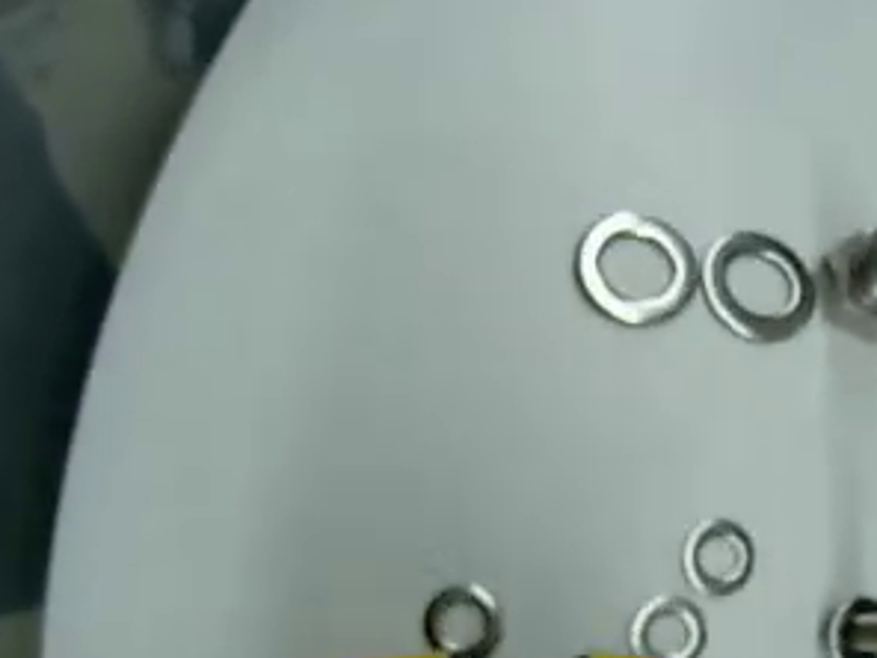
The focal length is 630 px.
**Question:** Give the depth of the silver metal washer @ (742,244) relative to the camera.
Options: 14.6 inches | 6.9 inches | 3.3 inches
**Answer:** 6.9 inches

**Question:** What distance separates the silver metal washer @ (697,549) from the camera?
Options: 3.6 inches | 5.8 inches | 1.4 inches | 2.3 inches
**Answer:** 5.8 inches

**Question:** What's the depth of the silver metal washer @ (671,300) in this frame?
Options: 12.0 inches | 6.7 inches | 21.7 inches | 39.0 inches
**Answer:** 6.7 inches

